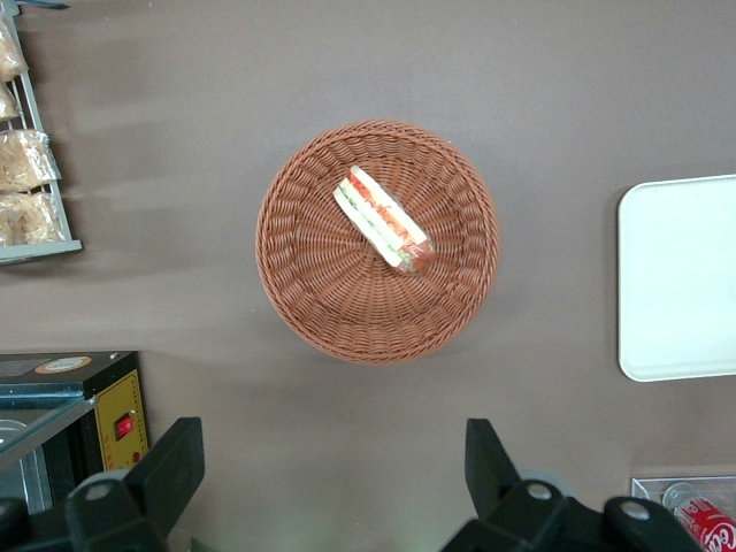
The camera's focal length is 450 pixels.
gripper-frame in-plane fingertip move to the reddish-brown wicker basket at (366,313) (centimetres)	right: 0.8 / down: 6.0
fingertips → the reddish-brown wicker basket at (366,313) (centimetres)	43.0
